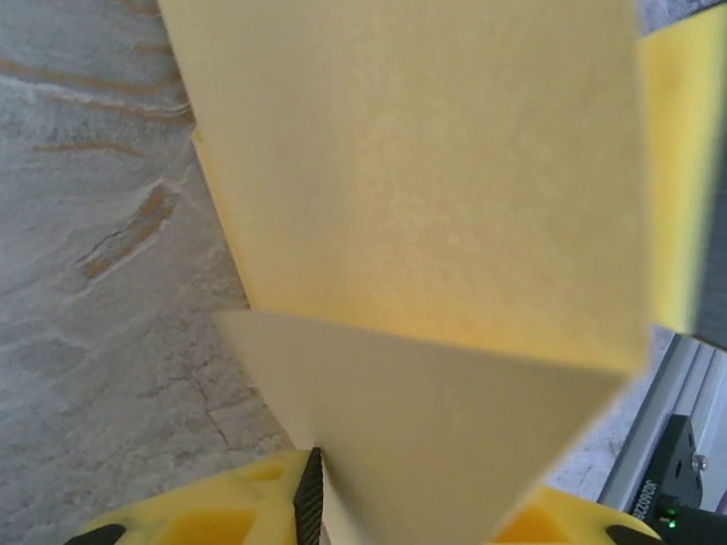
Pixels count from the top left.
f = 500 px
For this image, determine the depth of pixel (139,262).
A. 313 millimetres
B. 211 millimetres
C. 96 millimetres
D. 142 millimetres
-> C. 96 millimetres
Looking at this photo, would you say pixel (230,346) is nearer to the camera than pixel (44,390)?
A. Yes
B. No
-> B. No
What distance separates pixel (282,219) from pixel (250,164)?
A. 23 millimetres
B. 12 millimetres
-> B. 12 millimetres
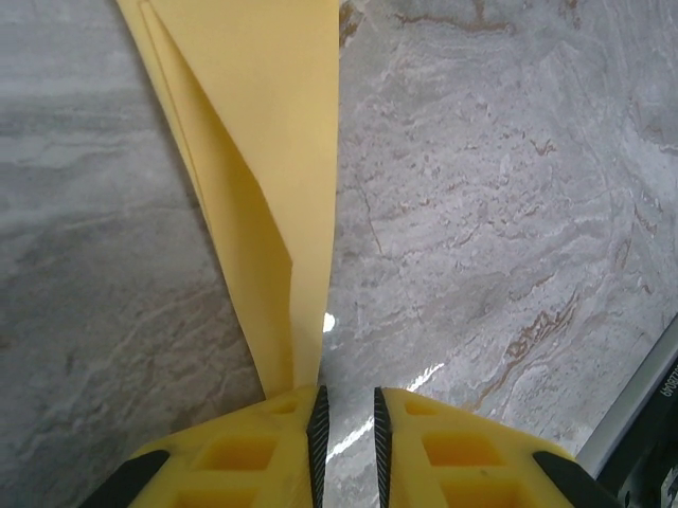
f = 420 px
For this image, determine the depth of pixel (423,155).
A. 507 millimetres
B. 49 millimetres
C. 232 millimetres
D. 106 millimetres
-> D. 106 millimetres
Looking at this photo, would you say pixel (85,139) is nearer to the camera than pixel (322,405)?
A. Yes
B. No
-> A. Yes
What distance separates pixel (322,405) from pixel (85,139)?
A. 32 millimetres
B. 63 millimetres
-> B. 63 millimetres
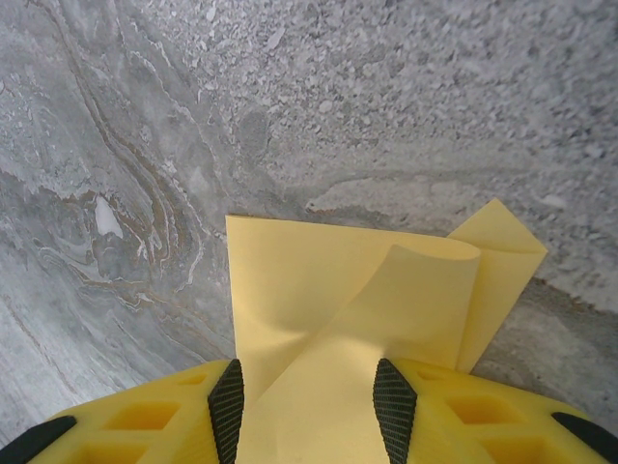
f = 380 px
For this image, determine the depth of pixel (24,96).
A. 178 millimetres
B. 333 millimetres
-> A. 178 millimetres
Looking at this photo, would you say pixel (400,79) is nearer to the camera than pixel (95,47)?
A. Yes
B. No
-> A. Yes
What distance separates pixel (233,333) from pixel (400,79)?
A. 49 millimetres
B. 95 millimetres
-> B. 95 millimetres
